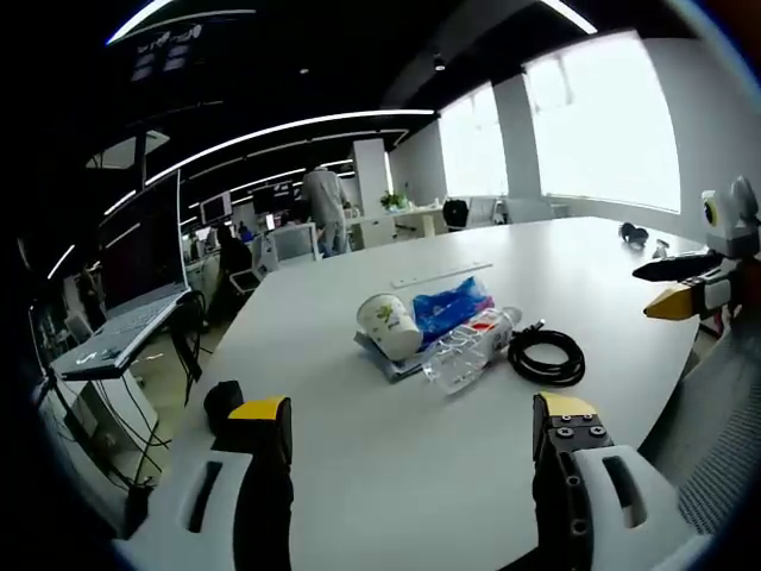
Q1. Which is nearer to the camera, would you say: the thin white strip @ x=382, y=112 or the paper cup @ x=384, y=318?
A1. The paper cup.

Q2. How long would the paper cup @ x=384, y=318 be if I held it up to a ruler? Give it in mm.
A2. 98 millimeters.

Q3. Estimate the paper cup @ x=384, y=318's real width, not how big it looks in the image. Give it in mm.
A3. 58 millimeters.

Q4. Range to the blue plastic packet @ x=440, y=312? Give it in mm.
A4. 399 millimeters.

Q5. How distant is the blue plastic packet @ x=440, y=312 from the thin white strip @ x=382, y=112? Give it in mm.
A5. 4406 millimeters.

